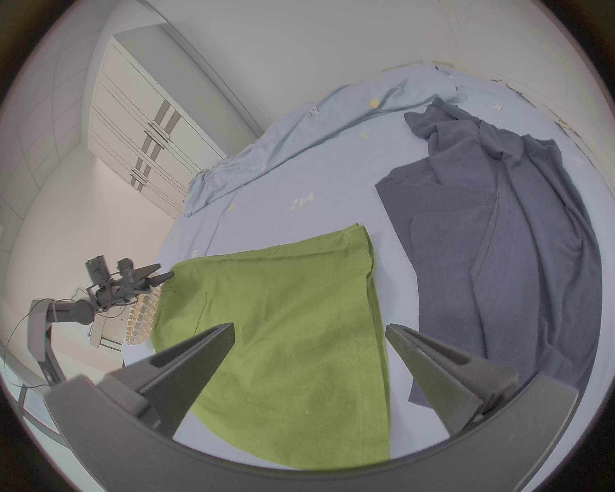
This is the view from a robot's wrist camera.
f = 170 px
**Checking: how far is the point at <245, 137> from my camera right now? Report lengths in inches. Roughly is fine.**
49 inches.

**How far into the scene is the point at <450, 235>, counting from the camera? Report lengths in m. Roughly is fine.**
0.14 meters.

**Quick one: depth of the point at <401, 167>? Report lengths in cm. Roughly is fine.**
23 centimeters.

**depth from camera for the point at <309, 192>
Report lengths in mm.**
318 millimeters.

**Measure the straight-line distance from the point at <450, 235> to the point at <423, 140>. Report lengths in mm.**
221 millimeters.

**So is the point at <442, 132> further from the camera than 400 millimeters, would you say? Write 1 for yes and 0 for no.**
0

